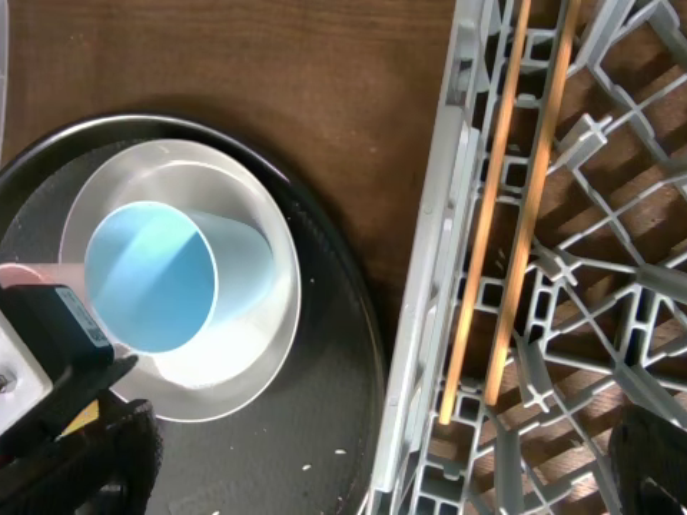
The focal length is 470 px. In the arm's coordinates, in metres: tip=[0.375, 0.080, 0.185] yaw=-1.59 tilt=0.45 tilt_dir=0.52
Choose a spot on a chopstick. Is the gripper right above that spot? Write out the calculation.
Chopstick: pixel (561, 65)
Spot straight below the gripper: (445, 316)
Offset right in the image ≈ 0.054 m
Offset up in the image ≈ 0.127 m
Image right, in the arm's axes = (cos(yaw), sin(yaw)) = (cos(-1.59), sin(-1.59)) = (-0.019, -1.000)
Image up, in the arm's axes = (-sin(yaw), cos(yaw)) = (1.000, -0.019)
Move = offset right * image right + offset up * image up = 0.054 * (-0.019, -1.000) + 0.127 * (1.000, -0.019) = (0.126, -0.056) m
Target = tip + move = (0.375, 0.080) + (0.126, -0.056) = (0.501, 0.024) m
Distance to move = sqrt(0.126^2 + (-0.056)^2) = 0.138 m
Lined up (within 0.02 m)? 0.138 >= 0.02, so no
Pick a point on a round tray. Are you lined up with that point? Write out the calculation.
Round tray: pixel (236, 458)
Spot straight below the gripper: (445, 316)
Offset right in the image ≈ -0.150 m
Offset up in the image ≈ -0.118 m
Image right, in the arm's axes = (cos(yaw), sin(yaw)) = (cos(-1.59), sin(-1.59)) = (-0.019, -1.000)
Image up, in the arm's axes = (-sin(yaw), cos(yaw)) = (1.000, -0.019)
Move = offset right * image right + offset up * image up = -0.150 * (-0.019, -1.000) + (-0.118) * (1.000, -0.019) = (-0.115, 0.152) m
Target = tip + move = (0.375, 0.080) + (-0.115, 0.152) = (0.260, 0.232) m
Distance to move = sqrt((-0.115)^2 + 0.152^2) = 0.191 m
Lined up (within 0.02 m)? 0.191 >= 0.02, so no
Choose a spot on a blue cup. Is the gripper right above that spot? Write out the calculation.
Blue cup: pixel (179, 263)
Spot straight below the gripper: (445, 316)
Offset right in the image ≈ -0.159 m
Offset up in the image ≈ 0.022 m
Image right, in the arm's axes = (cos(yaw), sin(yaw)) = (cos(-1.59), sin(-1.59)) = (-0.019, -1.000)
Image up, in the arm's axes = (-sin(yaw), cos(yaw)) = (1.000, -0.019)
Move = offset right * image right + offset up * image up = -0.159 * (-0.019, -1.000) + 0.022 * (1.000, -0.019) = (0.025, 0.159) m
Target = tip + move = (0.375, 0.080) + (0.025, 0.159) = (0.400, 0.239) m
Distance to move = sqrt(0.025^2 + 0.159^2) = 0.161 m
Lined up (within 0.02 m)? 0.161 >= 0.02, so no
